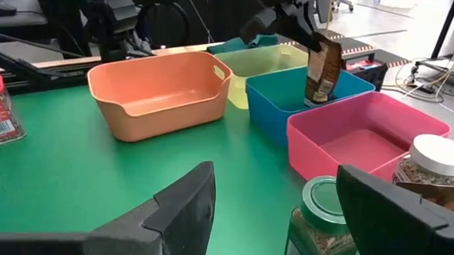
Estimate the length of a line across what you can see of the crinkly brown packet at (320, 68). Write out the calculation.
True span ~ 5.4 cm
Edge pixels: (307, 68), (340, 70)
Span in pixels = sqrt((340 - 307)**2 + (70 - 68)**2) = 33 px
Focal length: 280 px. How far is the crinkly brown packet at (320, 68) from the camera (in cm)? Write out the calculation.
Distance = focal length * true span / span in pixels = 280 * 5.4 / 33 = 45.8 cm
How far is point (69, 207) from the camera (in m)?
0.313
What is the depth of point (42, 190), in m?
0.331
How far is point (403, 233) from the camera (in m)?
0.067
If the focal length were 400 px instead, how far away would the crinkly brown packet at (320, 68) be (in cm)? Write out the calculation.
Distance = focal length * true span / span in pixels = 400 * 5.4 / 33 = 65.5 cm
